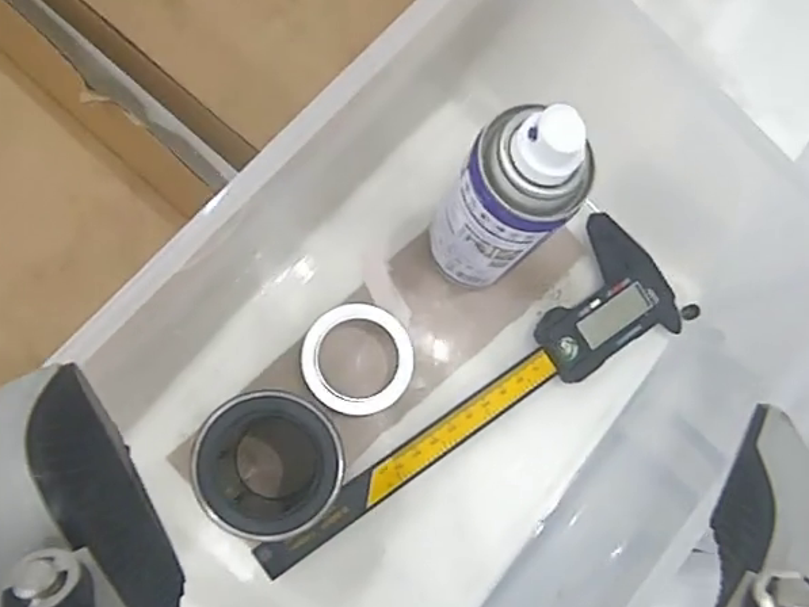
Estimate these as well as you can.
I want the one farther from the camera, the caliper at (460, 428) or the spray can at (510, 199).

The caliper

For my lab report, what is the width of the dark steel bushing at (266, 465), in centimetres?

5.0 centimetres

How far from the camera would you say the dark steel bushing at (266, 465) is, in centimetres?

24.3 centimetres

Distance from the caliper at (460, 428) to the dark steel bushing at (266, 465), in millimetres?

93 millimetres

